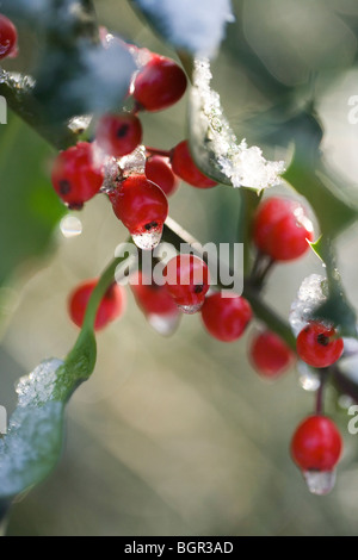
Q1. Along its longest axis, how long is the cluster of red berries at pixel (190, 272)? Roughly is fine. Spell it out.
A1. three inches

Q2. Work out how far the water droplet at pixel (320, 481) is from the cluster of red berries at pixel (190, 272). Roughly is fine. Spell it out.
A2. two inches

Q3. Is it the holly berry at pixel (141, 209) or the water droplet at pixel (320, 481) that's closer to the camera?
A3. the holly berry

